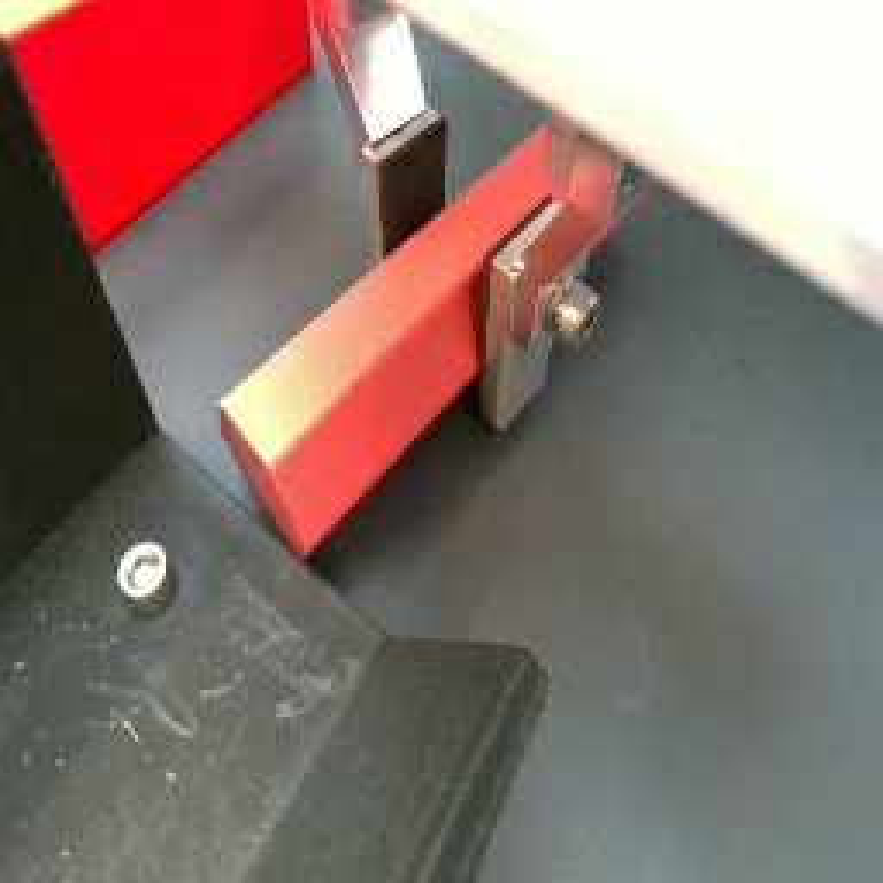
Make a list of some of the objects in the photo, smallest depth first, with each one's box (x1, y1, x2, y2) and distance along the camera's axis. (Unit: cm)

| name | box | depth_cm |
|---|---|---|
| black metal bracket | [0, 41, 545, 883] | 10.1 |
| silver bolt | [117, 542, 176, 614] | 10.9 |
| silver bolt | [542, 276, 600, 348] | 11.3 |

